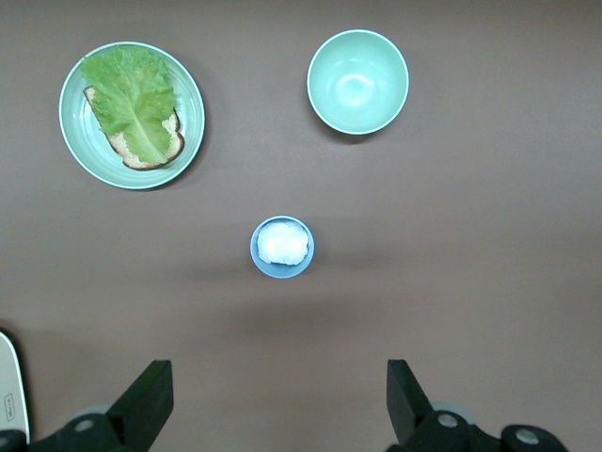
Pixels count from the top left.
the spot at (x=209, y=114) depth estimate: 20.8 inches
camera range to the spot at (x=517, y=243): 22.3 inches
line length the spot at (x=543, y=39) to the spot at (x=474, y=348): 18.9 inches
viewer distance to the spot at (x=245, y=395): 22.9 inches
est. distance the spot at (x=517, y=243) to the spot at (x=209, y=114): 20.1 inches
